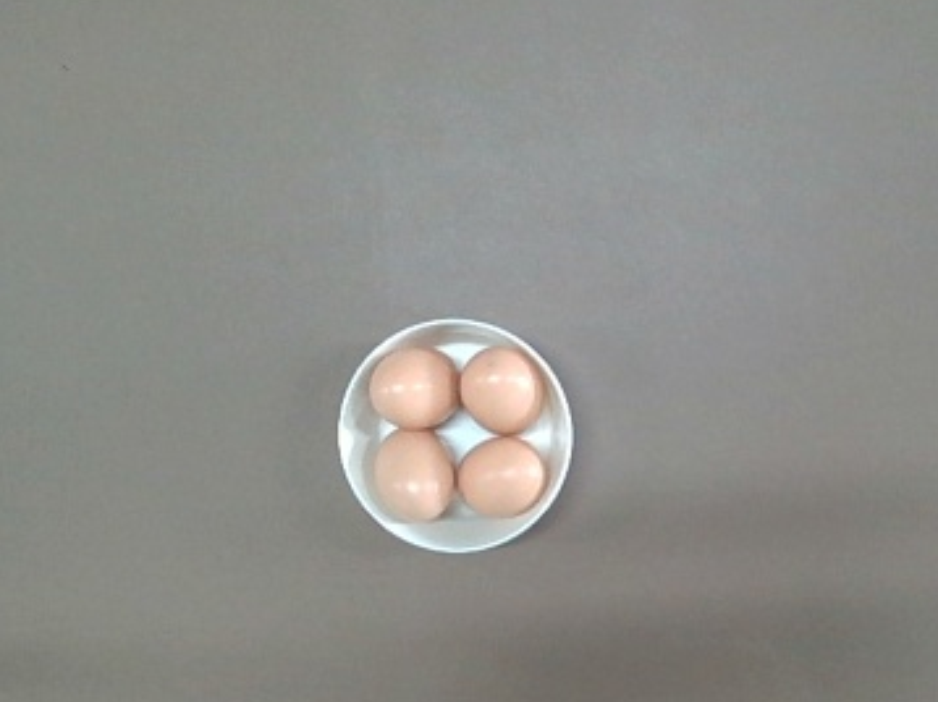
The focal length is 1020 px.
The width across the egg at pixel (504, 391) works out to 44 mm.
The estimated depth of the egg at pixel (504, 391) from the camera is 507 mm.
